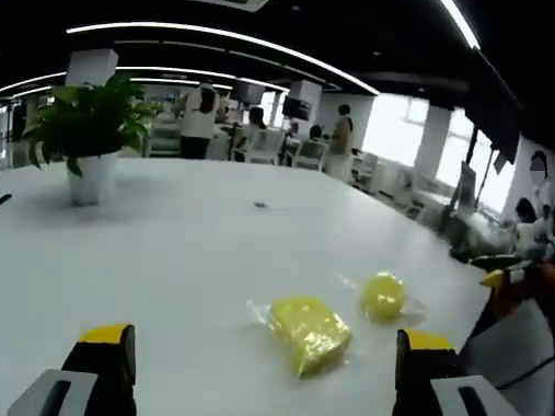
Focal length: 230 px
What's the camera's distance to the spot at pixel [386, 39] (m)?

2.647

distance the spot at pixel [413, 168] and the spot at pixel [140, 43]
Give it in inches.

259.1

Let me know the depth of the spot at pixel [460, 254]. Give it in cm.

62.5

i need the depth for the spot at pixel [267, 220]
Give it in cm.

58.3

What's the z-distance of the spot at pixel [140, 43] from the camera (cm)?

345.3

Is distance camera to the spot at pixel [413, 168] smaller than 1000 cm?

yes

